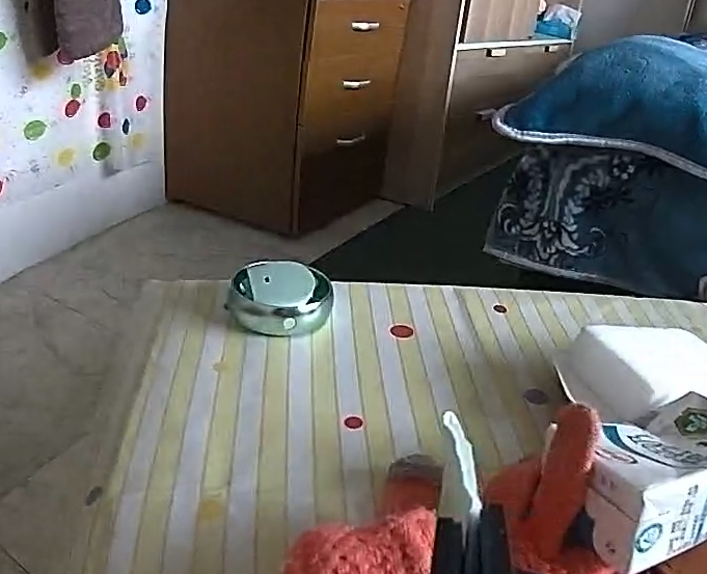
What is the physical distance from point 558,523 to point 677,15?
2.56 m

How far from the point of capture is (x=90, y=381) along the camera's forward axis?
3.349 ft

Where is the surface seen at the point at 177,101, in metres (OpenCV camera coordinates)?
(-0.454, -0.474, 1.535)

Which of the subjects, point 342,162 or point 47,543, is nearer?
point 47,543

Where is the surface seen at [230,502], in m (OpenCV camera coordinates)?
(-0.058, 0.095, 0.274)

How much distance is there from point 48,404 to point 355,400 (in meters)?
0.81

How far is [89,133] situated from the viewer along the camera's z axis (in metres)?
1.38

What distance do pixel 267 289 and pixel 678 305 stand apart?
0.33 metres

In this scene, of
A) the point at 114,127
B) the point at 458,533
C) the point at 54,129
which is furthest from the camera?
the point at 114,127

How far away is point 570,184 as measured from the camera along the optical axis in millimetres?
628

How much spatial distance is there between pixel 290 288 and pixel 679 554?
10.75 inches

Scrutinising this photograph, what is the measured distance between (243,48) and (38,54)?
458mm

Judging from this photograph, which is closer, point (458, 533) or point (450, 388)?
point (458, 533)

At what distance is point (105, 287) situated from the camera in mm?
1292

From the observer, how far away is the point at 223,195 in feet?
5.15

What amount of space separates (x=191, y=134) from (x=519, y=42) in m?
1.03

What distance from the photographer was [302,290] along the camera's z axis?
403mm

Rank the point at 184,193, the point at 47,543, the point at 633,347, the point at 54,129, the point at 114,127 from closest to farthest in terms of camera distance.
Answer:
the point at 633,347 → the point at 47,543 → the point at 54,129 → the point at 114,127 → the point at 184,193

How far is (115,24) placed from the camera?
3.753 feet

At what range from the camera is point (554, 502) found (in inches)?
9.05

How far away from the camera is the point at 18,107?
118.6 cm

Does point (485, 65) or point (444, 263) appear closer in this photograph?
point (444, 263)

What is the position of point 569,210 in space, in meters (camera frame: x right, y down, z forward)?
(0.220, -0.084, 0.635)
